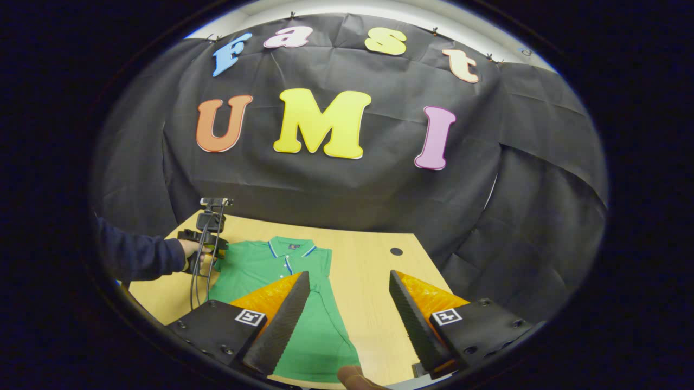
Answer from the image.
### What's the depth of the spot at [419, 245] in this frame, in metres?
0.727 metres

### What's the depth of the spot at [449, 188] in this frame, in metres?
0.718 metres

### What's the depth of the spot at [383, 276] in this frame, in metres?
0.516 metres

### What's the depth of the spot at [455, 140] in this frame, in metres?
0.633 metres

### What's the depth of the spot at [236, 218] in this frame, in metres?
0.712 metres

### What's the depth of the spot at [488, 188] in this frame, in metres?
0.706 metres

